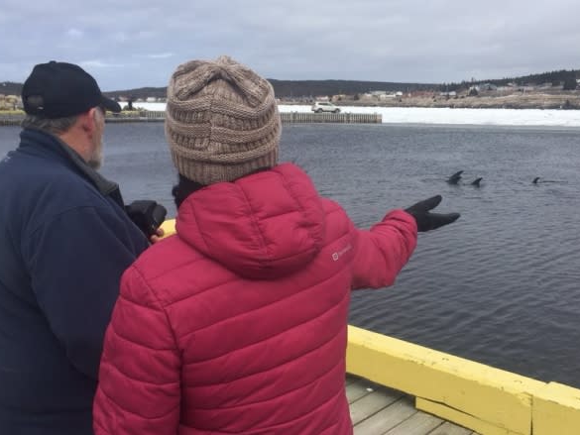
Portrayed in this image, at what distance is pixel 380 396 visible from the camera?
3.79 meters

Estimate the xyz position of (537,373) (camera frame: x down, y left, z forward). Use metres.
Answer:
(2.20, -3.50, 8.22)

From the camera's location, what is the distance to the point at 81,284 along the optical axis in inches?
71.2

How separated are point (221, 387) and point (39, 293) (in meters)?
0.73

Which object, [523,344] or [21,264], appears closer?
[21,264]

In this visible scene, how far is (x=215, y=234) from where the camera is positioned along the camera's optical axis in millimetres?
1362

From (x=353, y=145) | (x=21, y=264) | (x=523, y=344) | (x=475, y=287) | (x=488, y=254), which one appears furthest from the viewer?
(x=353, y=145)

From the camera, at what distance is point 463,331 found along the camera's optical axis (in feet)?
31.1

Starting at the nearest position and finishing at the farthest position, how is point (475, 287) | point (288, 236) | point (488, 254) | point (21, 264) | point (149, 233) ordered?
1. point (288, 236)
2. point (21, 264)
3. point (149, 233)
4. point (475, 287)
5. point (488, 254)

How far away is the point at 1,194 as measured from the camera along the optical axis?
1966 millimetres

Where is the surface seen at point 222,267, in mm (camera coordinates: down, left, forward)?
(115, 156, 1395)

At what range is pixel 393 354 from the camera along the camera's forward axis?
3.75 meters

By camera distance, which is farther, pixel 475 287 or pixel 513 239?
pixel 513 239

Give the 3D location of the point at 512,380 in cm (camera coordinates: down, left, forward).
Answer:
(93, -126, 332)

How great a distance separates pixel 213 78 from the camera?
1.47 m

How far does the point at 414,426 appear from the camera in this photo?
346 centimetres

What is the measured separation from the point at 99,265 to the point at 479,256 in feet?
42.0

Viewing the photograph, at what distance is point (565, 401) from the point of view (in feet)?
10.0

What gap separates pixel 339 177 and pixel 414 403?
88.2 feet

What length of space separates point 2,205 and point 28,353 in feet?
1.56

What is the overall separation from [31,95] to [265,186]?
1.14m

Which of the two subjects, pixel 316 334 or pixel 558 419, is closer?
pixel 316 334

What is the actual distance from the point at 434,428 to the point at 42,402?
2.30 m
